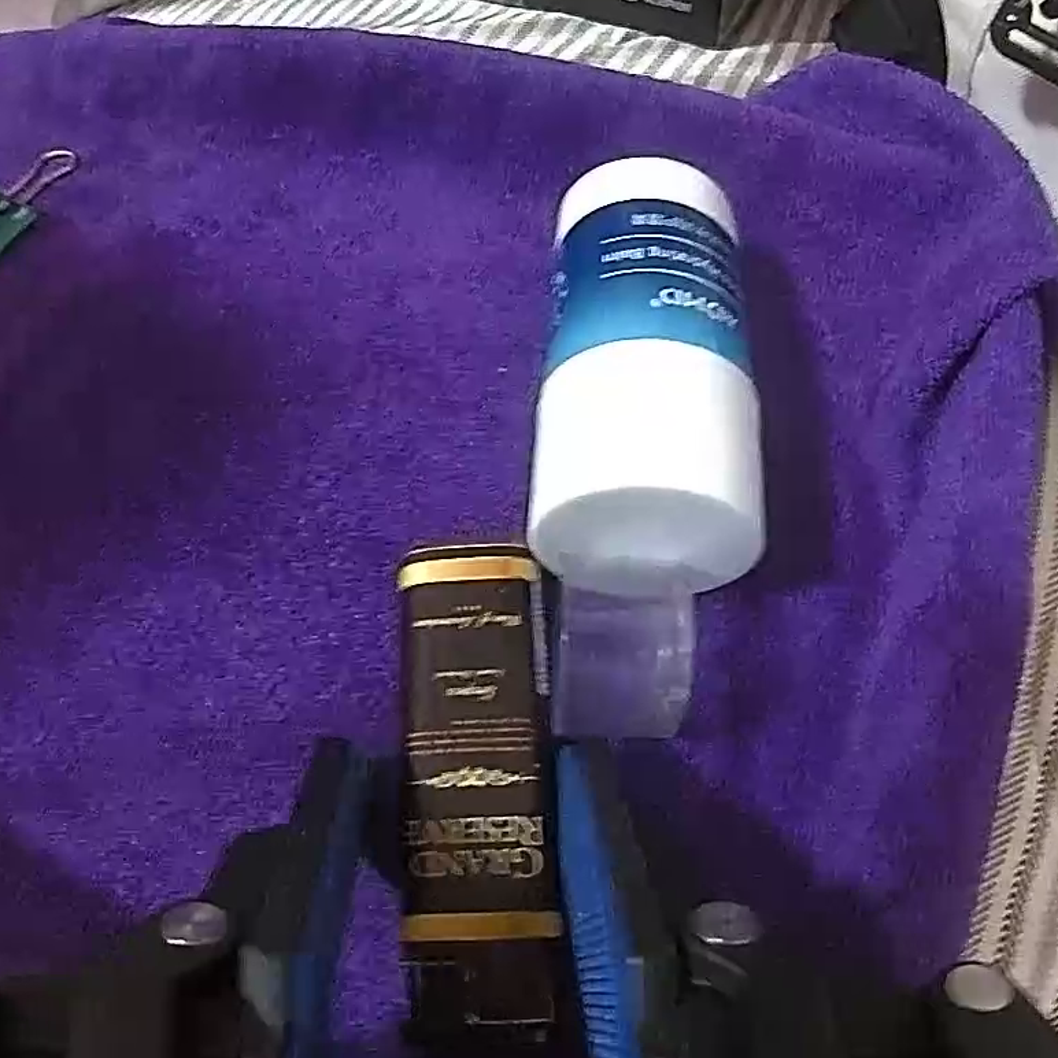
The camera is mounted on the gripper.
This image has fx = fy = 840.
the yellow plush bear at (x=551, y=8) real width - not found
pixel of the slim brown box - (x=478, y=757)
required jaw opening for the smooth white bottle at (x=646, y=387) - 32 millimetres
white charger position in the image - no white charger in this image
